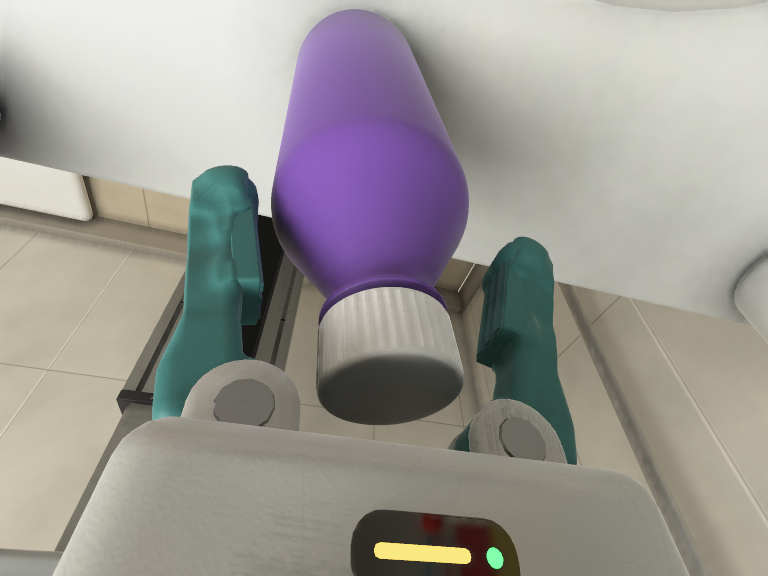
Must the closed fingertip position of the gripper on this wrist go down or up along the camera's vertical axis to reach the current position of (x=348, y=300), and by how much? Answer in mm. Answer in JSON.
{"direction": "down", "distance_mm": 20}

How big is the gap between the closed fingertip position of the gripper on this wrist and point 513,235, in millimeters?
181

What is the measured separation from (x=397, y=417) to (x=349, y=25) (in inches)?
6.04

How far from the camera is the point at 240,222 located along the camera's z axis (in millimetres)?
95

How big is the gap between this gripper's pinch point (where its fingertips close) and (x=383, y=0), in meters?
0.130

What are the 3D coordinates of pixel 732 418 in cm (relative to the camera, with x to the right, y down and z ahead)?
(52.2, 19.6, 58.9)

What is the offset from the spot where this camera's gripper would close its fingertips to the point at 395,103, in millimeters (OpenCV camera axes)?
(4, -33, -15)

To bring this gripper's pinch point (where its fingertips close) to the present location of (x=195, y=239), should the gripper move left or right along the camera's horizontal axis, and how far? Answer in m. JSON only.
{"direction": "left", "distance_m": 0.042}

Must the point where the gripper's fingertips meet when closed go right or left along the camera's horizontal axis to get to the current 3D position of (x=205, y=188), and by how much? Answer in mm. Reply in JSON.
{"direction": "left", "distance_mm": 43}

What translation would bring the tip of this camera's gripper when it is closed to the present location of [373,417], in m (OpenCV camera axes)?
(-0.001, 0.046, -0.036)

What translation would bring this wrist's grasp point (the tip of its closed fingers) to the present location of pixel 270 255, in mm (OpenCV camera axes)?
(-239, -51, 708)

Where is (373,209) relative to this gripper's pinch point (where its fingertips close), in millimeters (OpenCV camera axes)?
(-2, -1, -30)

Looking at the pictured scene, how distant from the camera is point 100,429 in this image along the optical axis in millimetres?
987

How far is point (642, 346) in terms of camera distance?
2.512ft

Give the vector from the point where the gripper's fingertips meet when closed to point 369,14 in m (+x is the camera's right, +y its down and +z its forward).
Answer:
(-0.006, -0.103, 0.052)

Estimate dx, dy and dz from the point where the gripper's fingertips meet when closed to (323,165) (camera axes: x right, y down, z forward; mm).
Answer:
(-14, -13, -26)

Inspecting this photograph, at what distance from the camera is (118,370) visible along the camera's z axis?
43.25 inches

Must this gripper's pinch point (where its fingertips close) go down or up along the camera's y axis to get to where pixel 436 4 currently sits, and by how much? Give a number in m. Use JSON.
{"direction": "up", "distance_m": 0.114}

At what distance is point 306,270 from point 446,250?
0.123 feet

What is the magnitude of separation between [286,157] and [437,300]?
0.056m
